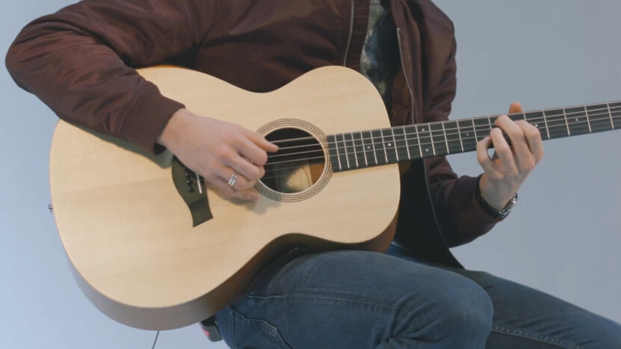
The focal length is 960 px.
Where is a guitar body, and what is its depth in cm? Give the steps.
Pixel: (235, 237)
Opposite edges: (65, 249), (388, 126)
Span in the image = √((388 - 65)² + (249 - 126)²) = 346 px
Physical span ≈ 49.0 cm
Distance from the camera = focal length × physical span / span in the image = 960 × 49.0 / 346 = 136.0 cm
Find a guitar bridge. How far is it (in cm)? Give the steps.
Pixel: (191, 192)
Opposite edges: (175, 156), (205, 221)
Span in the image = √((205 - 175)² + (221 - 156)²) = 72 px
Physical span ≈ 10.2 cm
Distance from the camera = focal length × physical span / span in the image = 960 × 10.2 / 72 = 136.0 cm
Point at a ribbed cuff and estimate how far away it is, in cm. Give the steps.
Pixel: (148, 119)
Opposite edges: (136, 144), (161, 93)
Span in the image = √((161 - 136)² + (144 - 93)²) = 57 px
Physical span ≈ 7.9 cm
Distance from the camera = focal length × physical span / span in the image = 960 × 7.9 / 57 = 133.1 cm
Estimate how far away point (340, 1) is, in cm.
150.7
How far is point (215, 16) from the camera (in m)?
1.478
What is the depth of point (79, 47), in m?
1.363
